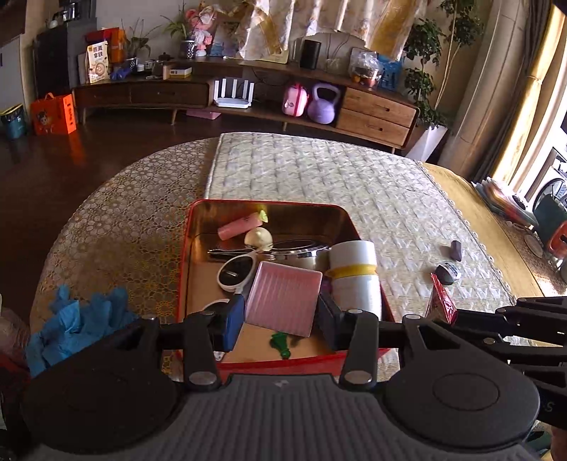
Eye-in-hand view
Determine whether the pink ribbed square box at (283, 298) is positioned at a distance of less than 7 centimetres from the camera. Return a boolean.
False
What's the distance from my viewpoint to the red tin at (269, 204)?
30.0 centimetres.
How far would I have to move to get from pixel (480, 120) to the pink ribbed square box at (283, 298) in a straight line?
200.8 centimetres.
Check: the pink tube at (240, 226) nearer than 50 centimetres to camera? Return a boolean.
True
